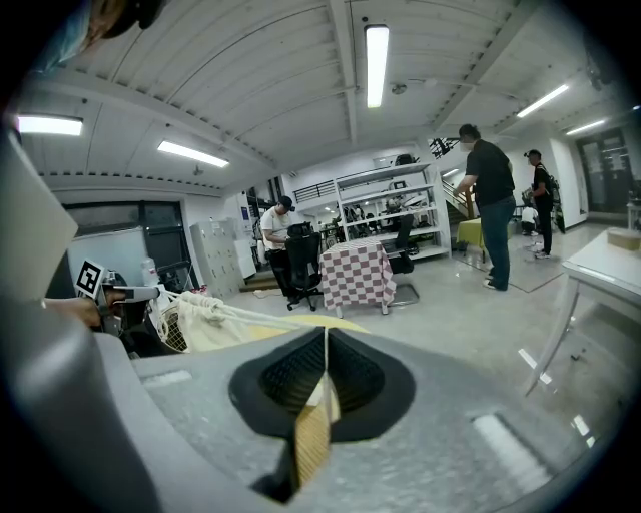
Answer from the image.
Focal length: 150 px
Q1. Camera-to-spot at (267, 226) range?
A1. 2.06 metres.

Q2. How far is the spot at (419, 171) from me, looking through this camera?
A2. 2.68 metres.

Q3. What is the true 3D distance from the spot at (365, 132) to the spot at (267, 226)?
A3. 2.84 metres.

Q4. Camera distance of the spot at (294, 148)?
A4. 2.93 metres.

Q5. The spot at (384, 280) or the spot at (427, 253), farther from camera?
A5. The spot at (427, 253).

Q6. please estimate depth for the spot at (365, 132)
A6. 2.71 metres.

